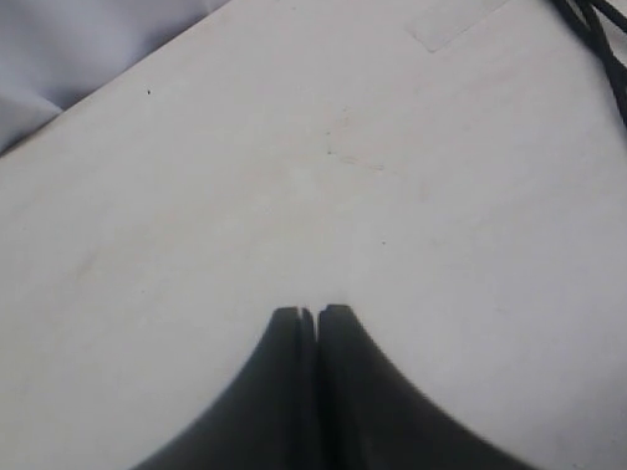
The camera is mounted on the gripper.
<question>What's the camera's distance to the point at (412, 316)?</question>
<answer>Approximately 33.7 cm</answer>
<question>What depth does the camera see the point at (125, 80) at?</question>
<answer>Approximately 44.8 cm</answer>
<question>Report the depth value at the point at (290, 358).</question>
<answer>Approximately 9.3 cm</answer>
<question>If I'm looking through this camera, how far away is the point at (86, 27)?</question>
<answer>Approximately 40.8 cm</answer>
